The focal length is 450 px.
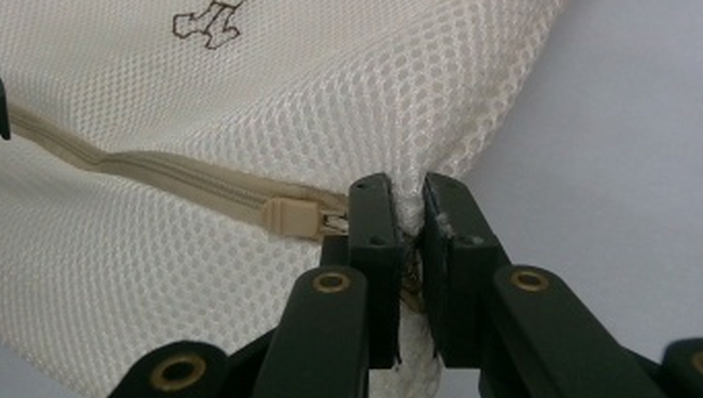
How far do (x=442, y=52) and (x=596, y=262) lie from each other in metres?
0.099

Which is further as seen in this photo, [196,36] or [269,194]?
[196,36]

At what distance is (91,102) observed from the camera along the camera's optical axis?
9.10 inches

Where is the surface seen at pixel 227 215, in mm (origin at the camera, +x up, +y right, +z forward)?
(-5, -38, 143)

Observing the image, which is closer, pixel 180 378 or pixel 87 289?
pixel 180 378

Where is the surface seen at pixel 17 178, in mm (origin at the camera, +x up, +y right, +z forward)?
(9, -147, 205)

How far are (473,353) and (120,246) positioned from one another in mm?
135

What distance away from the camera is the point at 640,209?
161 mm

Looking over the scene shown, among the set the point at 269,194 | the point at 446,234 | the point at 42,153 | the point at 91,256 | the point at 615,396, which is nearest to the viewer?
the point at 615,396

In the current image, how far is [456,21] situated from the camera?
4.78 inches

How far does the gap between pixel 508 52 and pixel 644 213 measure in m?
0.084

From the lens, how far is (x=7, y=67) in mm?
254

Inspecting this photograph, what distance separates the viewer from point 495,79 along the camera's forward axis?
13.2 cm

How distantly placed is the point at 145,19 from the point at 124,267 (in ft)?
0.521

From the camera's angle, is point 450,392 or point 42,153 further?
point 42,153

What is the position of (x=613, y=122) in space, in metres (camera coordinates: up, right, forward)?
(0.031, 0.107, 0.176)

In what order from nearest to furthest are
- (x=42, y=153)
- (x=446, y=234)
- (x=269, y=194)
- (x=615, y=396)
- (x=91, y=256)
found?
(x=615, y=396), (x=446, y=234), (x=269, y=194), (x=91, y=256), (x=42, y=153)

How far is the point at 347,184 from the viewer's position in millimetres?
124

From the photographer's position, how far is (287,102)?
134 mm

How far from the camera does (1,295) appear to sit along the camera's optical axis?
0.178 meters

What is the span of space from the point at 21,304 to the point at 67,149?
7.4 cm

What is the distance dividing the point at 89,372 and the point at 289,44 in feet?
0.528

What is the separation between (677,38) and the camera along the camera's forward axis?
18.1 centimetres
